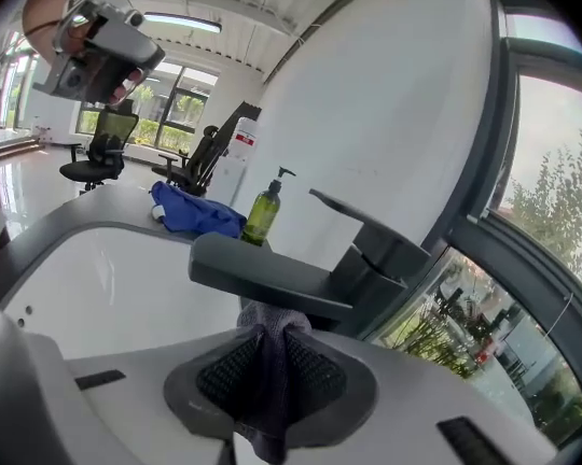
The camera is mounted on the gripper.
Operator: Can the camera see the green soap bottle right now? Answer yes or no.
Robot: yes
Operator: Let me know the depth of point (257,171). Tell me briefly.
Robot: The z-distance from the camera to point (257,171) is 1.225 m.
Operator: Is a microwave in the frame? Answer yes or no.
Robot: no
Operator: Tell me the distance between the grey cloth seen at (268,369) and point (285,326). Answer in a sentence.
Robot: A straight line from the grey cloth seen at (268,369) to point (285,326) would be 0.035 m long.
Operator: What's the camera depth reading for point (224,289)? Tell me briefly.
Robot: The camera is separated from point (224,289) by 0.082 m.
Operator: If I'm looking through this camera, how far away is the dark faucet seen at (268,272)? Answer in a sentence.
Robot: The dark faucet seen at (268,272) lies at roughly 0.098 m from the camera.
